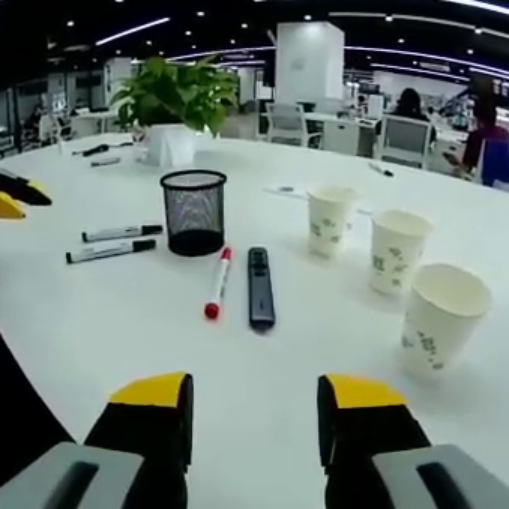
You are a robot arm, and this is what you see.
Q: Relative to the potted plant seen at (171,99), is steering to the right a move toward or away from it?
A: away from
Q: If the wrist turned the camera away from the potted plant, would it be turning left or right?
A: right
